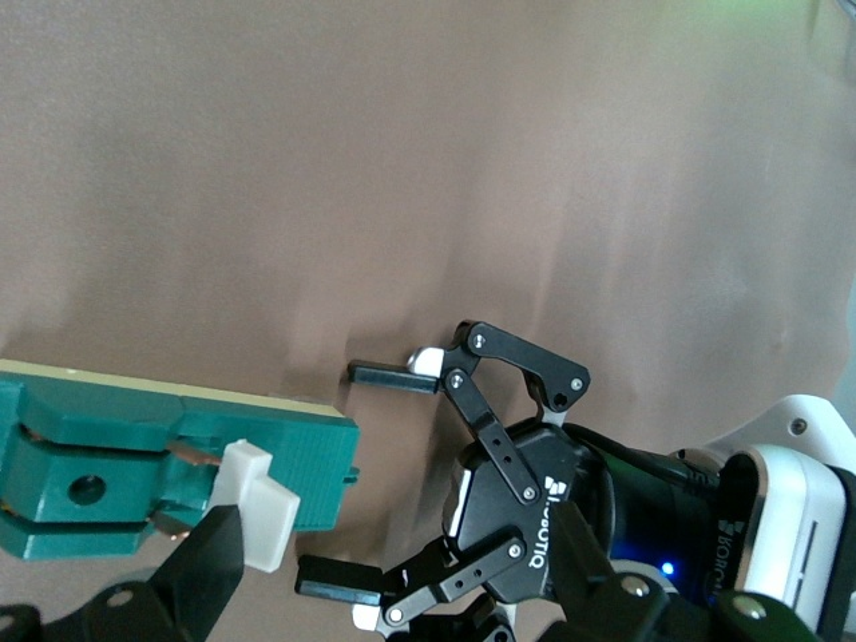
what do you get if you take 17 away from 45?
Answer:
45 minus 17 is 28.
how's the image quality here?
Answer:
it's a bit soft and grainy, but the main things are still easy to make out.
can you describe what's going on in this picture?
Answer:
a black robotic gripper with its fingers open reaches in from the right over a plain brownish surface. on the left there's a teal plastic block with a white piece sticking out of it, and dark parts, probably from the gripper holding the camera, poke in along the bottom edge.
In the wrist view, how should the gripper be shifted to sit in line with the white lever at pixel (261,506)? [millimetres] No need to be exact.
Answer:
left 37 mm; up 11 mm
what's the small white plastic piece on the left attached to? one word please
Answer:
block
